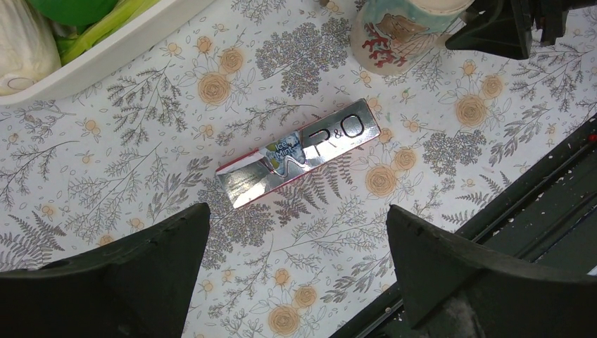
(1) As the image shows it, is the silver toothpaste box seen at <251, 176> left or right of the mug seen at <400, 26>?
Solution: left
(2) Image-space vertical direction of the mug seen at <400, 26> relative to the silver toothpaste box seen at <251, 176>: up or down?
Solution: up
